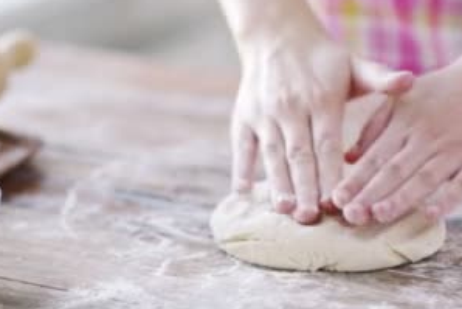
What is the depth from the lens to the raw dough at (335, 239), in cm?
152.3
